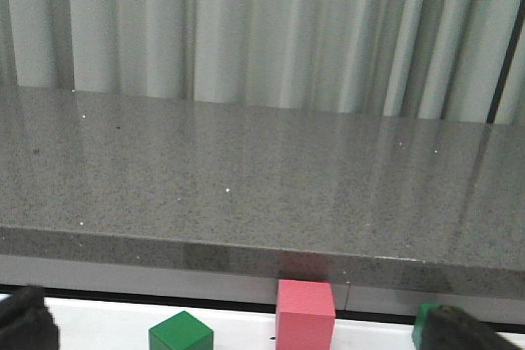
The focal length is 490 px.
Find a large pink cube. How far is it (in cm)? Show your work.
Pixel: (305, 315)
Opposite edges: (277, 316), (334, 320)
Size in the image = sqrt((334 - 277)**2 + (320 - 316)**2) = 57 px
True size ~ 6.0 cm
Distance = focal length * true size / size in the image = 490 * 6.0 / 57 = 51.6 cm
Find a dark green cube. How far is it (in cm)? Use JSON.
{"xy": [180, 341], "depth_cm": 48.0}
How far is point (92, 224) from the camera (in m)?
0.583
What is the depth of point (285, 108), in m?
1.115
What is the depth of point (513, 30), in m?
1.053
